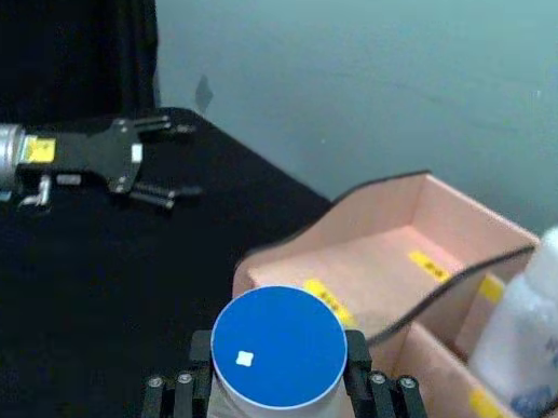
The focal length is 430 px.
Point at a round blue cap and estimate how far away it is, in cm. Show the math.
Position in the image: (279, 344)
Opposite edges: (212, 347), (345, 347)
Apparent span = 345 − 212 = 133 px
Actual span ≈ 4.6 cm
Distance = focal length × actual span / apparent span = 430 × 4.6 / 133 = 14.9 cm
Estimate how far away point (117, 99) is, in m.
0.955
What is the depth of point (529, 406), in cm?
22.1
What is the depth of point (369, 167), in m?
0.525
